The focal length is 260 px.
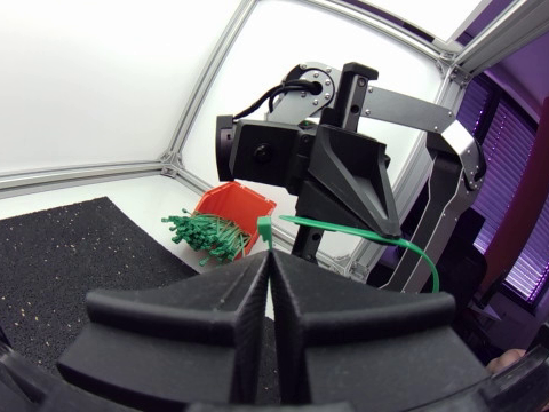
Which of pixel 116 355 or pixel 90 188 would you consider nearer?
pixel 116 355

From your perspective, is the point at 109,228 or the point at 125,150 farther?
the point at 125,150

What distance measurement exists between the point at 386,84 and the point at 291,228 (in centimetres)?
53.9

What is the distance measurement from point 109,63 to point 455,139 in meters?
0.701

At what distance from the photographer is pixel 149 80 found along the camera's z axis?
0.596 m

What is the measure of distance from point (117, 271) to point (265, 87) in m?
0.669

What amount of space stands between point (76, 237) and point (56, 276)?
0.106m

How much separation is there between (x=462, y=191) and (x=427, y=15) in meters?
0.524

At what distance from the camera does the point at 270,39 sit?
721 millimetres

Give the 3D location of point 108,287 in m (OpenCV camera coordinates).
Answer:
(-0.247, 0.128, 0.318)

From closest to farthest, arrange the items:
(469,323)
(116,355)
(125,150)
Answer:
(116,355)
(125,150)
(469,323)

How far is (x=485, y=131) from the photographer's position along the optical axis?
6.003ft

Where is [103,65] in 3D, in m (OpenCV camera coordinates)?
(-0.391, -0.311, 0.431)

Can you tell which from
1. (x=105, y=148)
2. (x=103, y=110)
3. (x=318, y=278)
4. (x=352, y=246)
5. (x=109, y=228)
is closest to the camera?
(x=318, y=278)

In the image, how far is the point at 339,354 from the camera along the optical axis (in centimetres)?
3.7

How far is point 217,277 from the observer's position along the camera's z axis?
0.066m

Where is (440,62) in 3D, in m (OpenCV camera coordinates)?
(0.511, -0.422, 0.578)

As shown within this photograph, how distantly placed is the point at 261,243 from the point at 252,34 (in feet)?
2.238

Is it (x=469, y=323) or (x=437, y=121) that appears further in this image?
(x=469, y=323)

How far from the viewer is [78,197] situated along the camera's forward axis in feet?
1.518

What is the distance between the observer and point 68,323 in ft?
0.732

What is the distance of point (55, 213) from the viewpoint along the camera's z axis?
14.22 inches

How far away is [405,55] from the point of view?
2.067 ft
